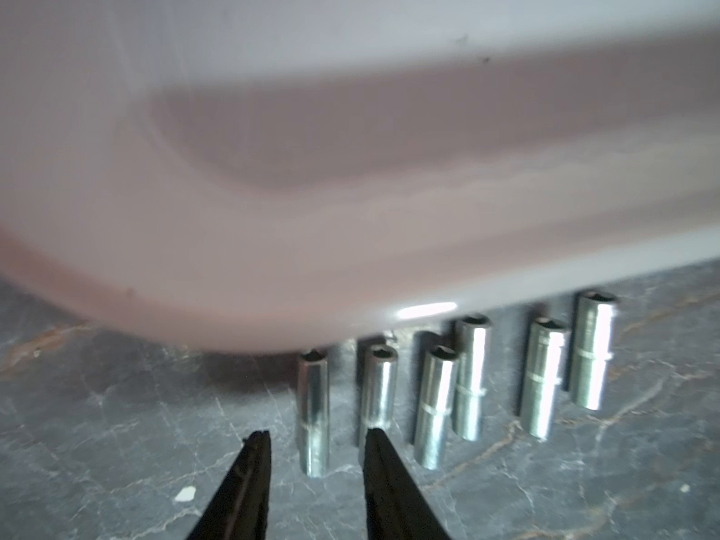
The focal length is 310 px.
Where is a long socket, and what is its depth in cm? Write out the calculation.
Location: (439, 365)
Opposite edges: (426, 468), (442, 345)
Apparent span = √((442 − 426)² + (468 − 345)²) = 124 px
Real span ≈ 4.8 cm
Distance from the camera = focal length × real span ÷ apparent span = 310 × 4.8 ÷ 124 = 12.0 cm
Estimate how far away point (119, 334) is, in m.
0.104
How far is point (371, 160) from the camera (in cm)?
9.6
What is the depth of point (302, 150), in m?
0.093
